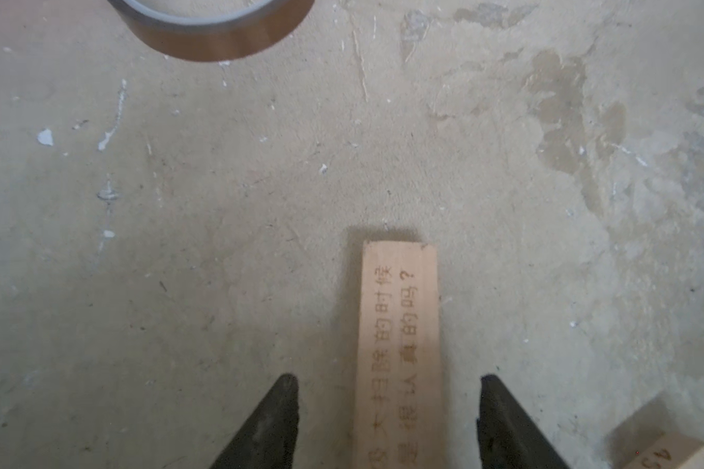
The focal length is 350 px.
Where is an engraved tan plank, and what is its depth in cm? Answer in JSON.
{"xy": [399, 454], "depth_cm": 9.7}
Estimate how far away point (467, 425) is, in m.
0.112
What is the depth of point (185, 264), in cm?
12.2
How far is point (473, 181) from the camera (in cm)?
13.9
